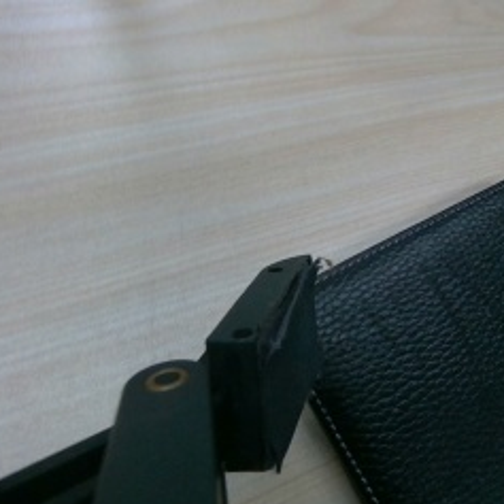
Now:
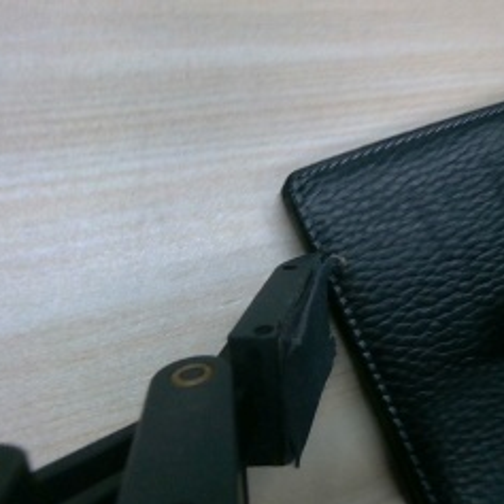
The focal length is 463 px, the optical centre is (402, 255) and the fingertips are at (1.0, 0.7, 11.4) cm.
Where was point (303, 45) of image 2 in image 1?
[270, 195]
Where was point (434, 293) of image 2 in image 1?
[392, 384]
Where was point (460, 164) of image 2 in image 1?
[402, 274]
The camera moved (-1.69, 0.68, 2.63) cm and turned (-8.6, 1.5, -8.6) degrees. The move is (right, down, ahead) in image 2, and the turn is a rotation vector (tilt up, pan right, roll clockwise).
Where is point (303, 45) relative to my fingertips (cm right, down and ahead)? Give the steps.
Same point in image 1: (270, 195)
Lens distortion: small
Corrected for the turn = (270, 195) rotated by (8.6, -1.5, 8.6) degrees = (268, 101)
Parallax in y = 101 − 45 = 56 px
Pixels from centre = 101 − 255 = -154 px
Depth = (focal length × move down − pixels from centre × move ahead) / parallax = (463 × 0.68 − (-154) × 2.63) / 56 = (314.84 − (-405.02)) / 56 = 719.86 / 56 = 12.9 cm
Right of the camera = (x − centre x) × depth / focal length = (303 − 402) × 12.9 / 463 = -2.8 cm
Down from the camera = (y − centre y) × depth / focal length = (45 − 255) × 12.9 / 463 = -5.9 cm
Offset = (right, down, depth) − fingertips = (-2.8, -5.9, 12.9) − (1.0, 0.7, 11.4) = (-3.8, -6.6, 1.5) cm
Between the fingers? no
